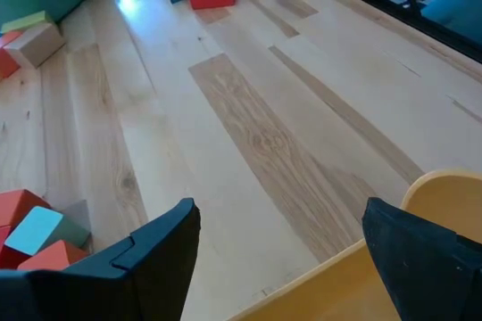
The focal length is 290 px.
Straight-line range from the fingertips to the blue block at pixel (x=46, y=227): 0.173 m.
